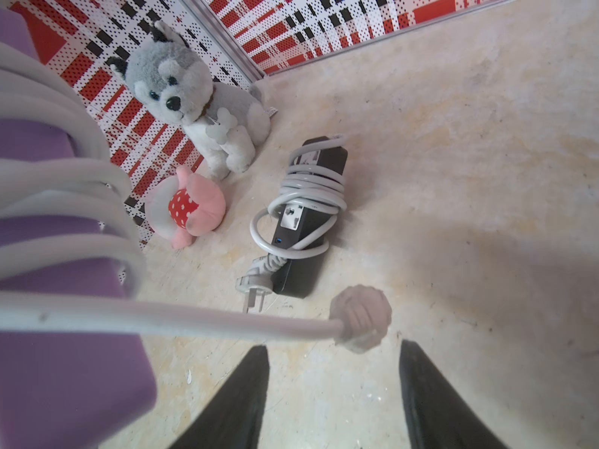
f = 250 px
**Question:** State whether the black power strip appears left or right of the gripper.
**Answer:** Left

